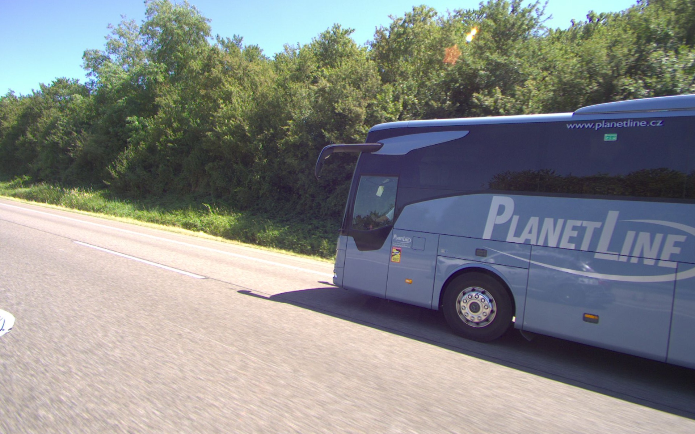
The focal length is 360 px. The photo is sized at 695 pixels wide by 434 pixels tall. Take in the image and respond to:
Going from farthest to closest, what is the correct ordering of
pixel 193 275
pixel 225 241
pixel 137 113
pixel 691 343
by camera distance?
pixel 137 113 → pixel 225 241 → pixel 193 275 → pixel 691 343

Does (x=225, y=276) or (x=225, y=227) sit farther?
(x=225, y=227)

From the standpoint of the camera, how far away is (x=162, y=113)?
99.3 feet

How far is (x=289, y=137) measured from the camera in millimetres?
21385

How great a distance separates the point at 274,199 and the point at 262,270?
14.2 meters

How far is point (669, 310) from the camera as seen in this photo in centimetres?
433

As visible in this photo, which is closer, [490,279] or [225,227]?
[490,279]

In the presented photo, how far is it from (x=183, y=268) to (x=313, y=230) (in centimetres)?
1149

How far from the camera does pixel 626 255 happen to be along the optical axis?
4.70 m

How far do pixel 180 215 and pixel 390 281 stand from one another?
21.9m

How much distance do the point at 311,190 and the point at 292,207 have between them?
2060mm

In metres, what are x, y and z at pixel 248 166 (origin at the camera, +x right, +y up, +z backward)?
(-7.41, 4.24, -26.31)

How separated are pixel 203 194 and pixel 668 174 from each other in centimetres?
2809

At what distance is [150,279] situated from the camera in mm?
7047

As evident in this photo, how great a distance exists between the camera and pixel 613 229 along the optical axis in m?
4.79

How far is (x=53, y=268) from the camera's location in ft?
22.6

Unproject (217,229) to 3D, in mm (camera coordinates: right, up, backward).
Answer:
(-7870, -135, -21351)

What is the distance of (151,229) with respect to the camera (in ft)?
64.6

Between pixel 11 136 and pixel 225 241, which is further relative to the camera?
pixel 11 136

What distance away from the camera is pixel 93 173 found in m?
35.6

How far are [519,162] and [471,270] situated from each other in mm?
1723

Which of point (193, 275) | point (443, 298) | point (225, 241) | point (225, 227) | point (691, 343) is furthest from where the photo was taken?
point (225, 227)

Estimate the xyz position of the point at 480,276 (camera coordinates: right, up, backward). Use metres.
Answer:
(2.00, -0.73, -5.43)
